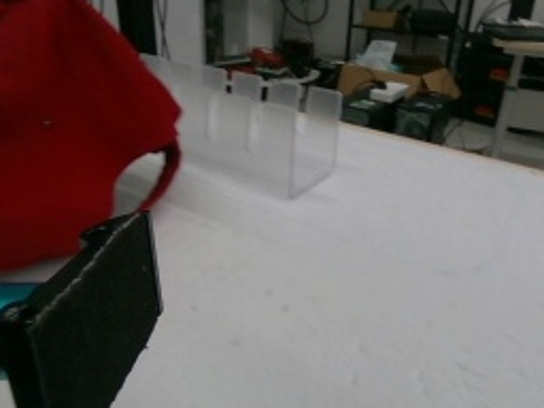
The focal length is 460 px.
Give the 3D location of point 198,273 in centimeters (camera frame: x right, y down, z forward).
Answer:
(-3.9, 3.7, 25.2)

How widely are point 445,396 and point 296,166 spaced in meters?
0.219

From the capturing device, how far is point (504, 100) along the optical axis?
166.2 centimetres

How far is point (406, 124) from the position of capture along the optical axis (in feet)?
5.684

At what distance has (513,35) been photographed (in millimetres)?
1276

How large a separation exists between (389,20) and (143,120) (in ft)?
9.533

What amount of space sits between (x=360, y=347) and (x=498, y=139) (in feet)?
5.783

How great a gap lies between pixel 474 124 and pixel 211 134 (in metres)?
2.611

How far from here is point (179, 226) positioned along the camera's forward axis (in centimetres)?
29.7

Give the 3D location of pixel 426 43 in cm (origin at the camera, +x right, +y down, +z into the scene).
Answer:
(100.7, -104.4, 295.6)

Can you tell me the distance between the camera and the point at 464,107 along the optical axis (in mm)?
2652

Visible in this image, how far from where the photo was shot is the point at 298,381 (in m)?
0.186

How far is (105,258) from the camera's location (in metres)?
0.078

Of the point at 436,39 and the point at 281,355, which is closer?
the point at 281,355

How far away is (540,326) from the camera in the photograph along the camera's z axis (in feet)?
0.708

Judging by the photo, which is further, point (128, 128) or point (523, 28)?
point (523, 28)

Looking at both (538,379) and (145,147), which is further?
(145,147)
